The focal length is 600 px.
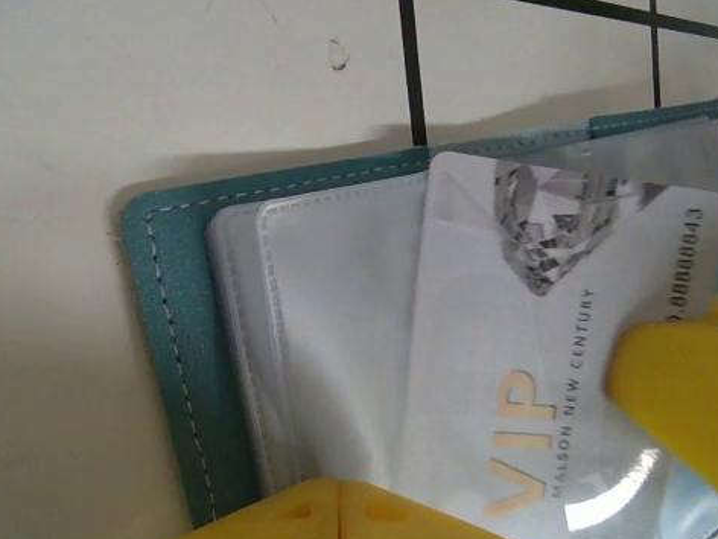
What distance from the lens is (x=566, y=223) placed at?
0.358 feet

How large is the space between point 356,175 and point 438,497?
0.058 metres

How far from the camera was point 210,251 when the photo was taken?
8.8cm

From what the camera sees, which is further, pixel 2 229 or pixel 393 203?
pixel 393 203

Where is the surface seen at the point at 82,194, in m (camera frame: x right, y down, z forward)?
(-0.037, -0.010, 0.079)

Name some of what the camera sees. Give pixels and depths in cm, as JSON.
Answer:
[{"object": "white card", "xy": [524, 337], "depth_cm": 11.0}, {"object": "dark teal card holder", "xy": [162, 366], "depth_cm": 8.5}]

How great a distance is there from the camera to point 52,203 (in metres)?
0.077

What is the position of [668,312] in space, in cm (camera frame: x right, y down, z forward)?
(5.7, 0.8, 11.3)

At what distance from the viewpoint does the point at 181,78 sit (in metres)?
0.088

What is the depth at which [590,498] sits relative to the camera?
0.122 m

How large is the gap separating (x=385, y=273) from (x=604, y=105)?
0.324 ft

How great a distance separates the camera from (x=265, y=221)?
0.287 ft

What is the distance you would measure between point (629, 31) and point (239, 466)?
15.5 centimetres

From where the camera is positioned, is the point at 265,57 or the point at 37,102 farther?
the point at 265,57

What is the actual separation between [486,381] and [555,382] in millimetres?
15

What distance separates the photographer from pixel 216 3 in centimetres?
9.2

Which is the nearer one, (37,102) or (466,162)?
(37,102)

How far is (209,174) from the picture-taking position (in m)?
0.091
